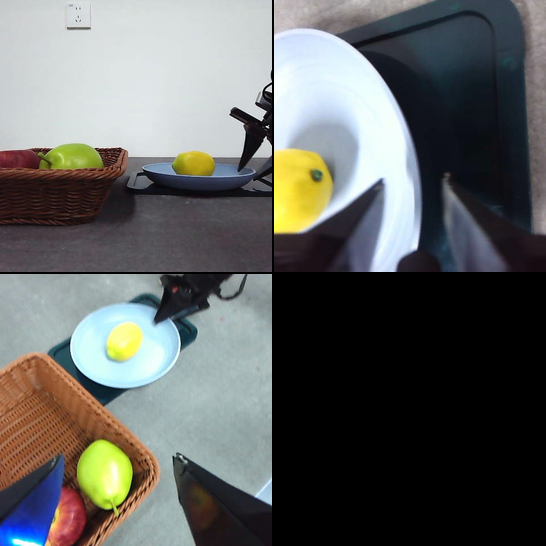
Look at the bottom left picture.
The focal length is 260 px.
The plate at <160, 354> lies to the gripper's right.
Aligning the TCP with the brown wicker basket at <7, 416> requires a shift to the left.
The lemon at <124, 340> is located thirty-four centimetres from the end effector's fingertips.
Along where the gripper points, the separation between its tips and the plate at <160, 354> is thirty-seven centimetres.
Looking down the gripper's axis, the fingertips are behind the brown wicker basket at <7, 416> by twenty-nine centimetres.
